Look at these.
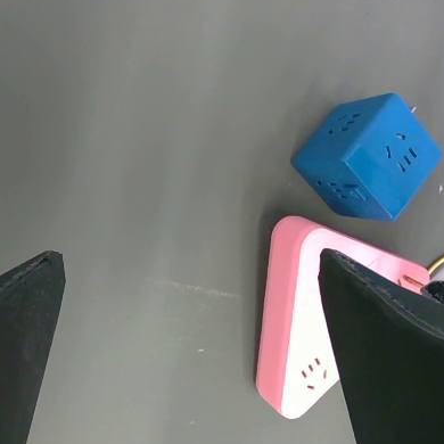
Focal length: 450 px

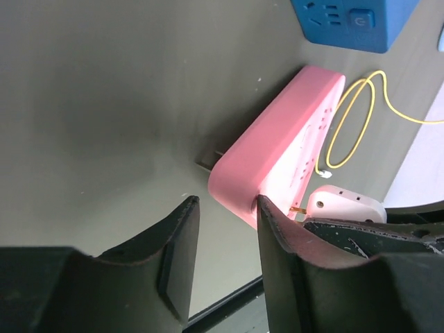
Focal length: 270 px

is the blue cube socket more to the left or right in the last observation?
right

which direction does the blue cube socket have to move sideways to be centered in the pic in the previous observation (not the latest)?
left

